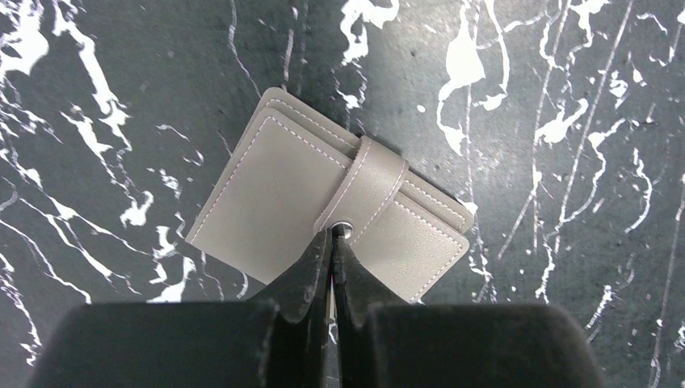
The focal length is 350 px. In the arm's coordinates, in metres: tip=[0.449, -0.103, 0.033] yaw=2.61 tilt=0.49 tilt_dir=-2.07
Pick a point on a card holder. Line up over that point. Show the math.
Card holder: pixel (310, 178)
Going straight down, the gripper lands at: (331, 223)
Offset right in the image ~ -0.008 m
Offset up in the image ~ 0.027 m
Image right, in the arm's axes = (cos(yaw), sin(yaw)) = (cos(2.61), sin(2.61)) = (-0.862, 0.507)
Image up, in the arm's axes = (-sin(yaw), cos(yaw)) = (-0.507, -0.862)
Move = offset right * image right + offset up * image up = -0.008 * (-0.862, 0.507) + 0.027 * (-0.507, -0.862) = (-0.007, -0.027) m
Target = tip + move = (0.449, -0.103) + (-0.007, -0.027) = (0.442, -0.130) m
Distance to move = sqrt((-0.007)**2 + (-0.027)**2) = 0.028 m
Lined up before the move (within 0.02 m)? 0.028 >= 0.02, so no
